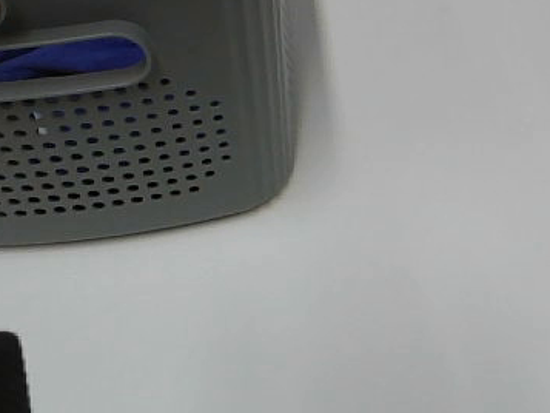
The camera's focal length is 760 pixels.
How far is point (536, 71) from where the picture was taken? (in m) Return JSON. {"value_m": 0.511}
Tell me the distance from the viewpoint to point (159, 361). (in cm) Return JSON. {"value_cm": 40.6}
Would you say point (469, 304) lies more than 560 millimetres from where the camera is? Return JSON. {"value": false}
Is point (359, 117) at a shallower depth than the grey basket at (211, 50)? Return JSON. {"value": false}
